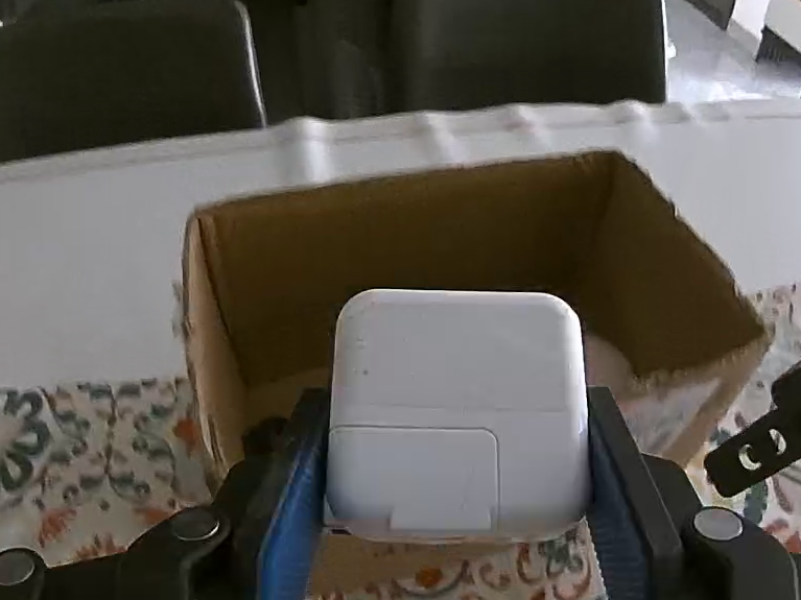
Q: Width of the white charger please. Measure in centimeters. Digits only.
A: 4.3
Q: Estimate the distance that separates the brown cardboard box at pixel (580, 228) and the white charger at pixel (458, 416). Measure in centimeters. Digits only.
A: 29.4
